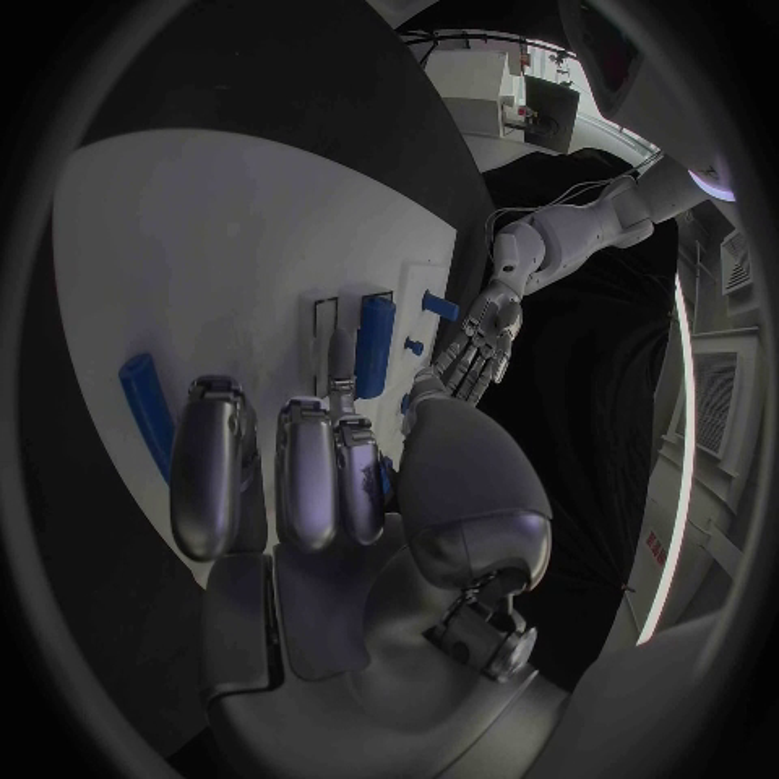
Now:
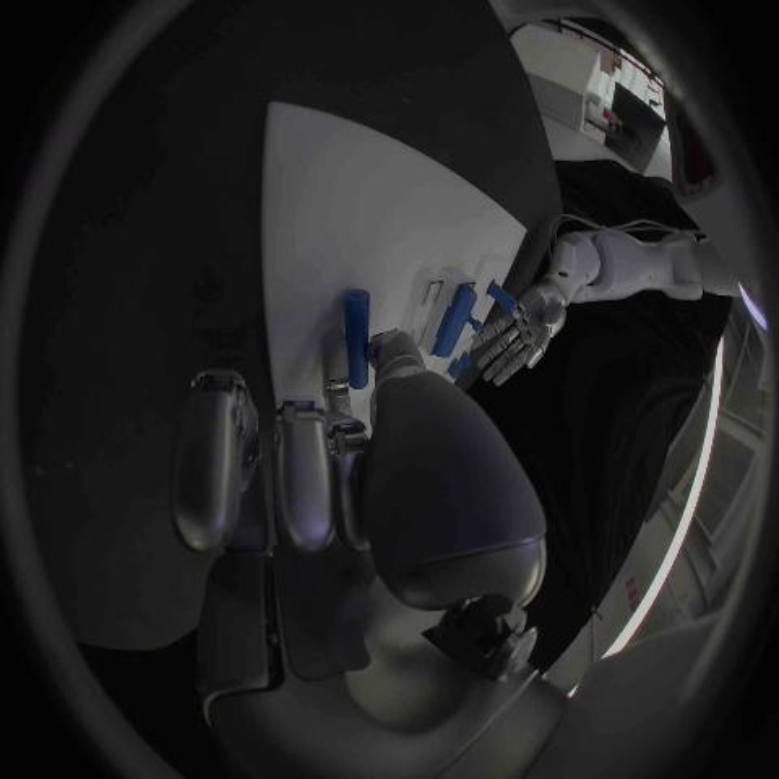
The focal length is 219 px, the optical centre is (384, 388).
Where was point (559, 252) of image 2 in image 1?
[498, 247]
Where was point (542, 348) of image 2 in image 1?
[506, 355]
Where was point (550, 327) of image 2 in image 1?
[509, 329]
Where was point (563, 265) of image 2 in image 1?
[506, 258]
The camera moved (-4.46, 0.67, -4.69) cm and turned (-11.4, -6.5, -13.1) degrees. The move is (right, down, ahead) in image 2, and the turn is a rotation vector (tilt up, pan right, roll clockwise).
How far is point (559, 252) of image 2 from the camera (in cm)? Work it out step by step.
In image 1: (498, 247)
Lens distortion: too large to triangulate
Estimated depth ~ 27.9 cm
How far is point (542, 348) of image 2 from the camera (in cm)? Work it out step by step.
In image 1: (506, 355)
Lens distortion: too large to triangulate
Estimated depth ~ 28.5 cm
